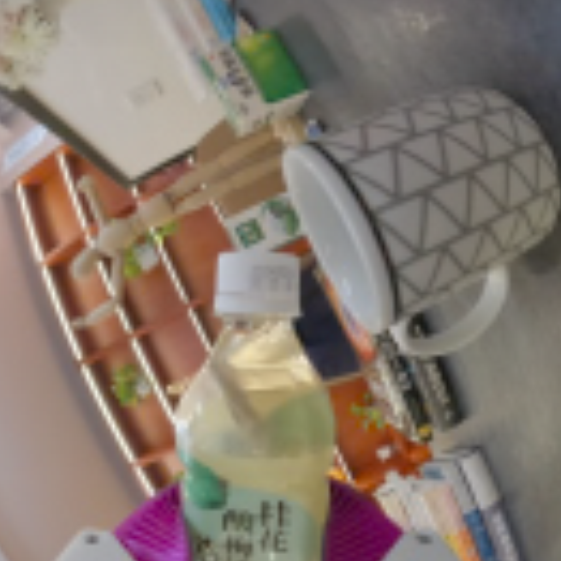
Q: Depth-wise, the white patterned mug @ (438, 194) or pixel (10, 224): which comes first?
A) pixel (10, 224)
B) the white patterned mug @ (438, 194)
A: B
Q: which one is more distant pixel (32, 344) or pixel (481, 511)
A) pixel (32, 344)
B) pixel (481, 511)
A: A
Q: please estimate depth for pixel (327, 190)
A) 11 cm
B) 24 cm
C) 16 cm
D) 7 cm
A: A
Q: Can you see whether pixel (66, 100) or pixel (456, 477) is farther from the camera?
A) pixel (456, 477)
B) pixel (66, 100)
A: B
